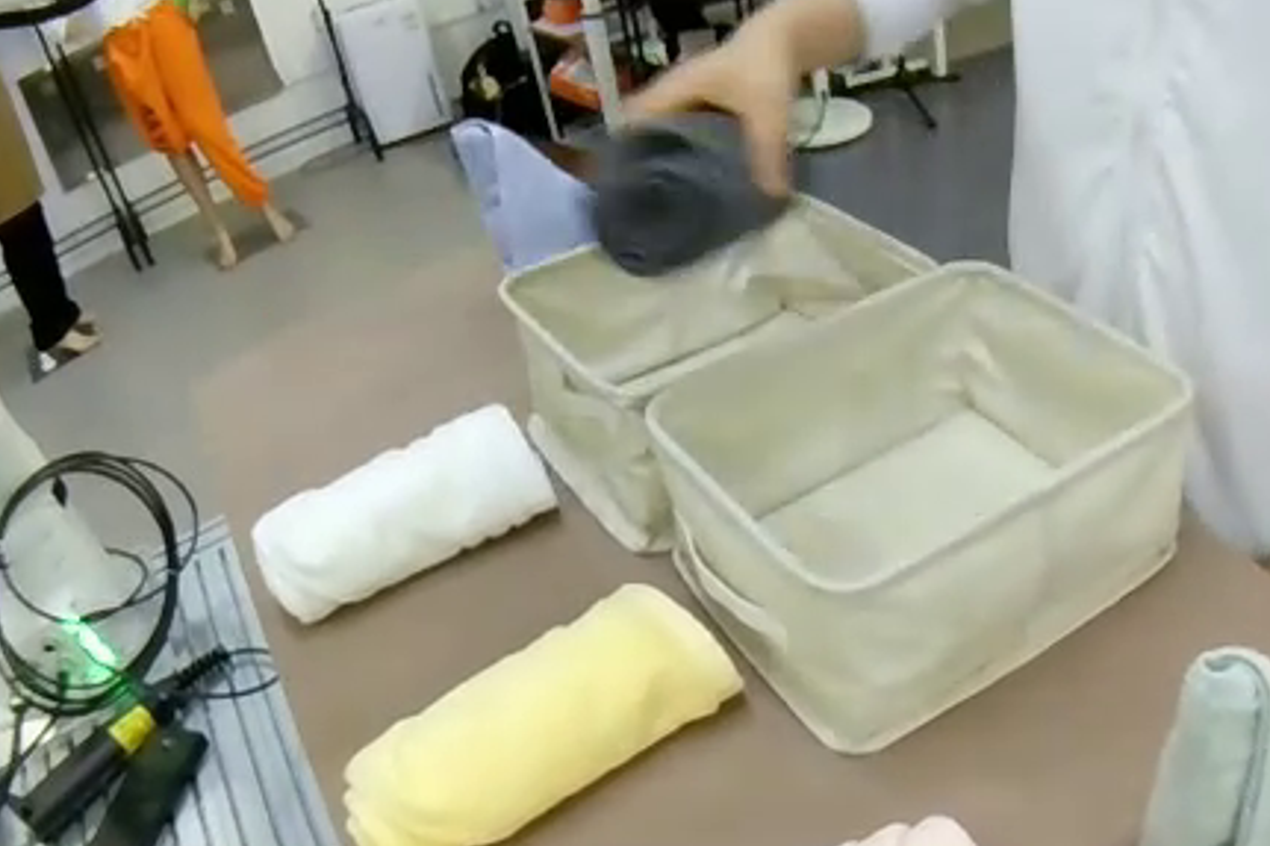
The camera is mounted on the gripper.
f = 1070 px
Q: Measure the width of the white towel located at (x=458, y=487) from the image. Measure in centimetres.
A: Best guess: 8.7 centimeters.
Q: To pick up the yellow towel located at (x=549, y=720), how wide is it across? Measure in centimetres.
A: Just about 8.6 centimeters.
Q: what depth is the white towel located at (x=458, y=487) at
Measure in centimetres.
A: Roughly 74.3 centimeters from the viewpoint.
